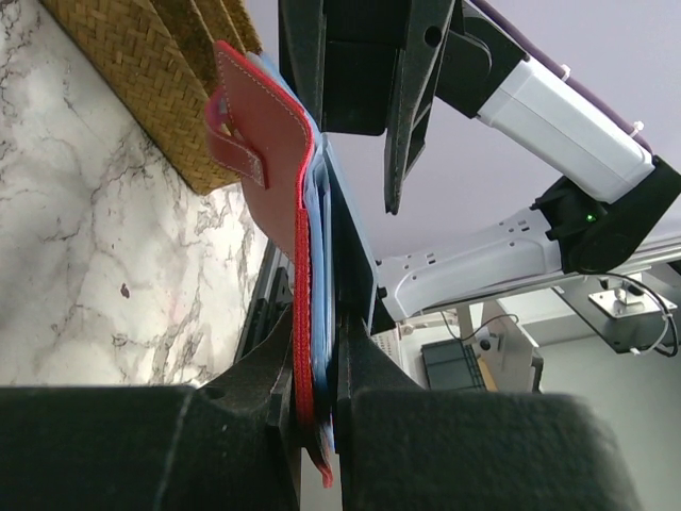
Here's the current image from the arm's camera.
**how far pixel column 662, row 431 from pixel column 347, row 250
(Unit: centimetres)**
342.9 cm

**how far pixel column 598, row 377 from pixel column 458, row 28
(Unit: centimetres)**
344.1 cm

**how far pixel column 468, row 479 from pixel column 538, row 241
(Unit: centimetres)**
44.5 cm

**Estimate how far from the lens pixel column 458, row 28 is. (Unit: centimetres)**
26.8 cm

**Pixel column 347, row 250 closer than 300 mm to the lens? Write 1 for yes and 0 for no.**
1

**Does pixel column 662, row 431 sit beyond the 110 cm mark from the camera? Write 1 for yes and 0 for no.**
1

